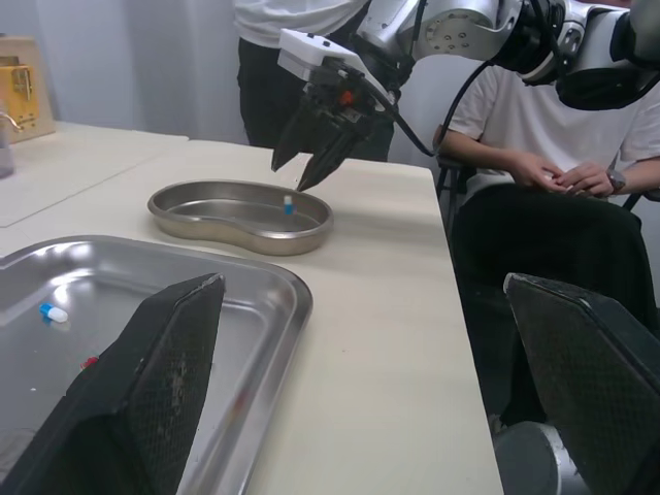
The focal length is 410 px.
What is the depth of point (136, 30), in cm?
88.9
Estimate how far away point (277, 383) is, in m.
0.195
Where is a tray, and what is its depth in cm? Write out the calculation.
Location: (245, 213)
Edge pixels: (150, 198), (330, 231)
Span in the image = sqrt((330 - 150)^2 + (231 - 198)^2) = 183 px
Actual span ≈ 17.4 cm
Distance from the camera = focal length * actual span / span in the image = 410 * 17.4 / 183 = 39.0 cm
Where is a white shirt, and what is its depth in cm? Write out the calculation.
Location: (262, 20)
Edge pixels: (236, 23), (344, 23)
Span in the image = 344 - 236 = 108 px
Actual span ≈ 22.5 cm
Distance from the camera = focal length * actual span / span in the image = 410 * 22.5 / 108 = 85.4 cm
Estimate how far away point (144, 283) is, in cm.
29.1
